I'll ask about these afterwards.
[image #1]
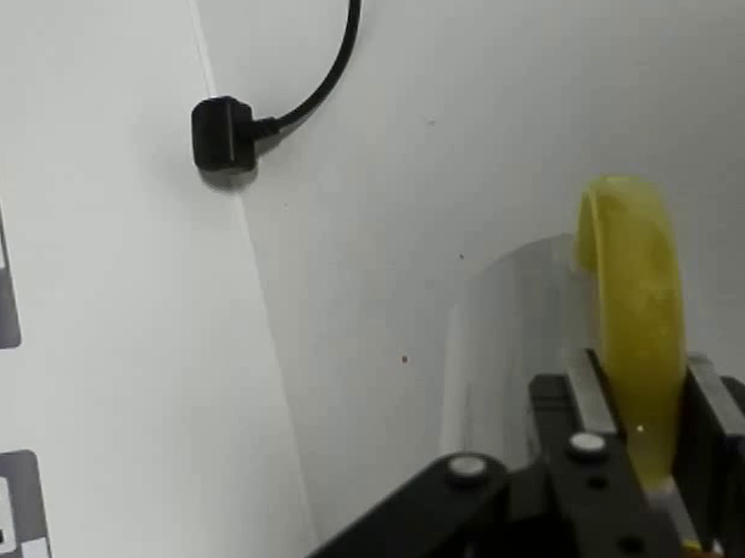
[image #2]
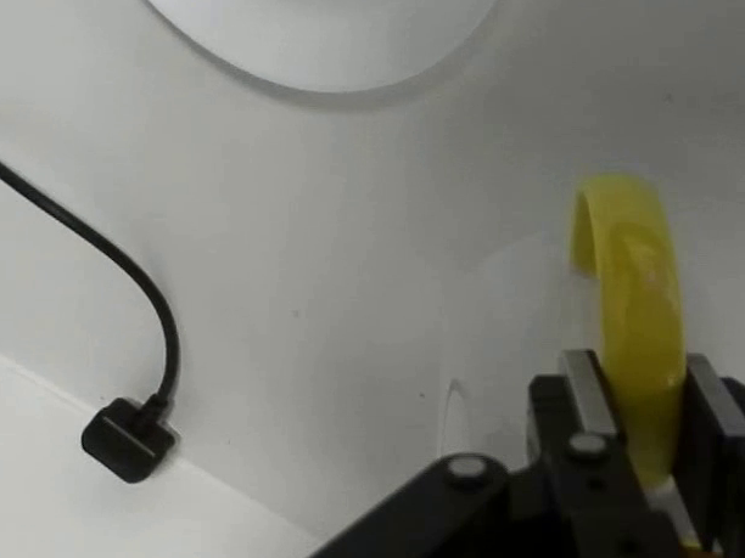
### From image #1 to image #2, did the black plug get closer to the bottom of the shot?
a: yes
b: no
a: yes

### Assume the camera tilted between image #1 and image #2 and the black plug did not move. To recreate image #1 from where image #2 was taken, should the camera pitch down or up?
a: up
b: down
b: down

